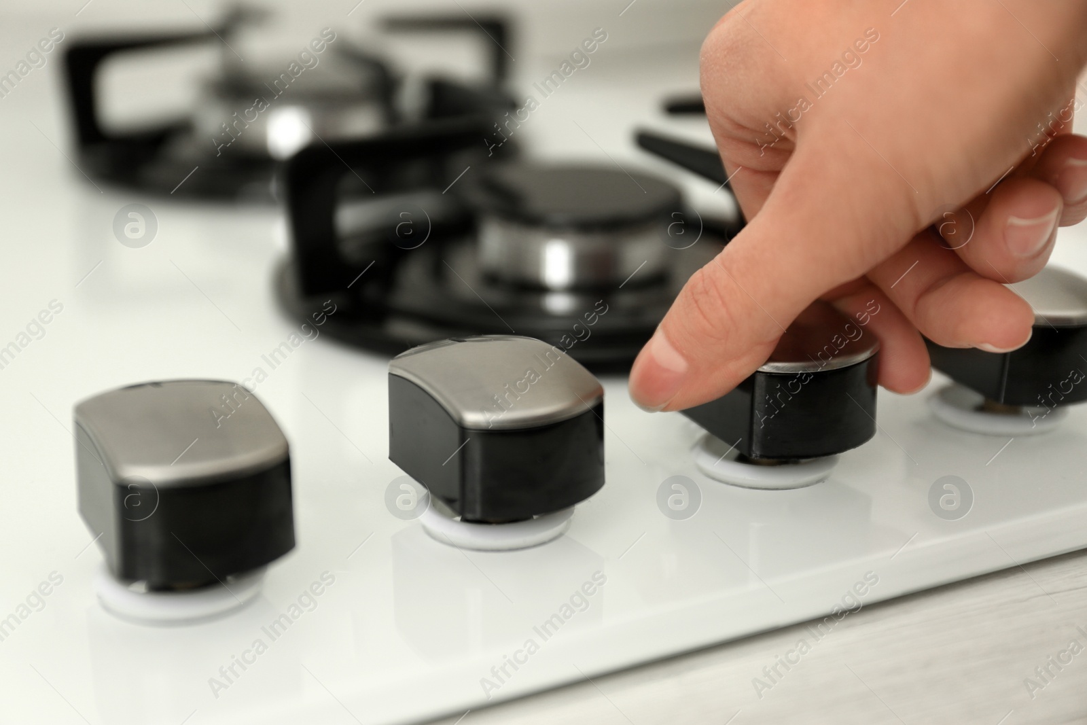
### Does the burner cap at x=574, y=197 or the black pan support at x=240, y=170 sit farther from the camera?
Farther: the black pan support

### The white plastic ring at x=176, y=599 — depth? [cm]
The camera is 31.7 cm from the white plastic ring at x=176, y=599.

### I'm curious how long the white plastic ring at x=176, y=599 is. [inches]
Roughly 1.2 in at its longest.

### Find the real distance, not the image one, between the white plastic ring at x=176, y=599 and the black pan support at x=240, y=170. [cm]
Just about 26.1 cm.

